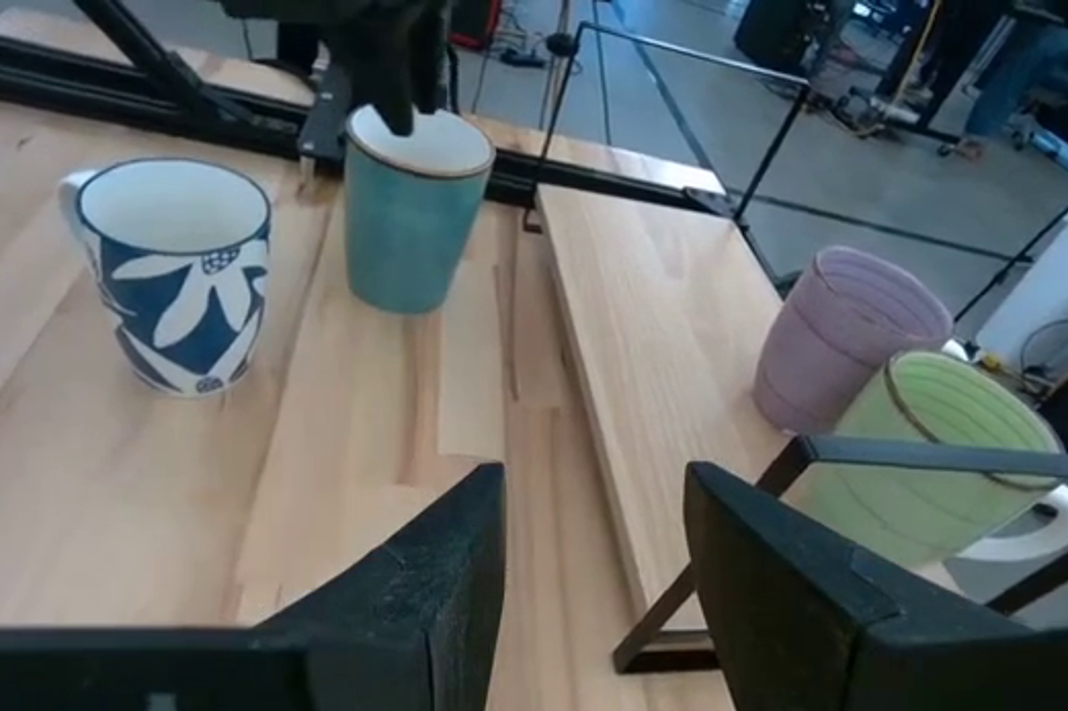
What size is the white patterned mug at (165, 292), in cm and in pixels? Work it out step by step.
Real span ≈ 12.6 cm
Opposite edges: (165, 158), (165, 392)
Apparent span = 392 - 158 = 234 px
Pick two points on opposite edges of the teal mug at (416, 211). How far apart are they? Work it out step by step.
Real span ≈ 8.1 cm
Opposite edges: (346, 207), (475, 215)
Apparent span = sqrt((475 - 346)^2 + (215 - 207)^2) = 129 px
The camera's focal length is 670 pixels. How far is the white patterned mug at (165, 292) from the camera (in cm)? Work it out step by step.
Distance from the camera = focal length * real span / apparent span = 670 * 12.6 / 234 = 36.1 cm
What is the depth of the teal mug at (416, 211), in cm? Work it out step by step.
Distance from the camera = focal length * real span / apparent span = 670 * 8.1 / 129 = 42.1 cm
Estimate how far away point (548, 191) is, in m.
0.58
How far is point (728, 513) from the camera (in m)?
0.09
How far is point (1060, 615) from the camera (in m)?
1.62
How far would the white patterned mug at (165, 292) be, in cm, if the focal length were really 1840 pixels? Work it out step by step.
Distance from the camera = focal length * real span / apparent span = 1840 * 12.6 / 234 = 99.1 cm
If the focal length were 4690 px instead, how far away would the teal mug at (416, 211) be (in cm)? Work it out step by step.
Distance from the camera = focal length * real span / apparent span = 4690 * 8.1 / 129 = 294.5 cm
